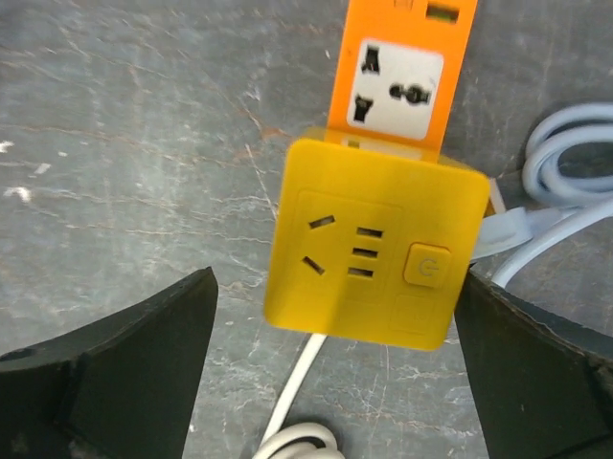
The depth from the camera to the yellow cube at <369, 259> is 121 mm.
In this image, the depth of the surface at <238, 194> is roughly 212 mm.
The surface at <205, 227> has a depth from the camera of 217 mm.
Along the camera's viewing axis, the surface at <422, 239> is 118 mm out.
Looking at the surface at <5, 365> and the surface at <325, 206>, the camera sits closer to the surface at <5, 365>.
